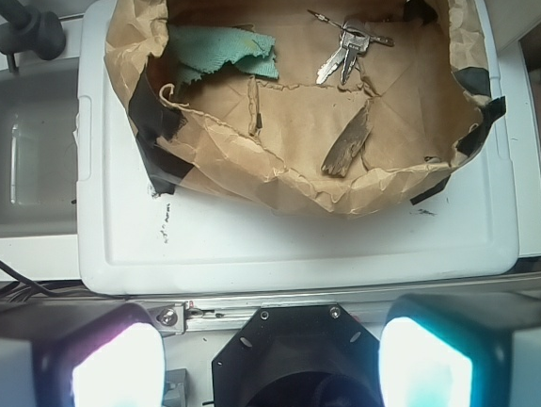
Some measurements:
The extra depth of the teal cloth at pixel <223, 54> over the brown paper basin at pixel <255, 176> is 10 cm.
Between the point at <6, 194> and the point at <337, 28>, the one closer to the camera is the point at <337, 28>.
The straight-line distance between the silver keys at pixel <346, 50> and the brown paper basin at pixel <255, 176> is 19 cm.
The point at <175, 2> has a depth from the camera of 27 cm.
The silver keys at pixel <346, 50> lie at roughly 29 cm from the camera.
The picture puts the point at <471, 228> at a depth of 28 cm.
